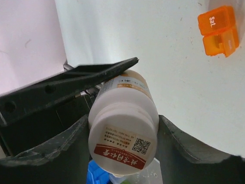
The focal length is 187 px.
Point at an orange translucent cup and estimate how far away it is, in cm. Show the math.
Pixel: (218, 30)
Opposite edges: (214, 8), (222, 53)
Apparent span = √((222 − 214)² + (53 − 8)²) = 46 px
Actual span ≈ 5.7 cm
Depth = focal length × actual span / apparent span = 187 × 5.7 / 46 = 23.2 cm
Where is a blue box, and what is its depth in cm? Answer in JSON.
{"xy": [98, 177], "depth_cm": 80.3}
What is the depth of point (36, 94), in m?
0.151
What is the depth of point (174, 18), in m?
0.309
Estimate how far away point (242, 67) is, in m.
0.255
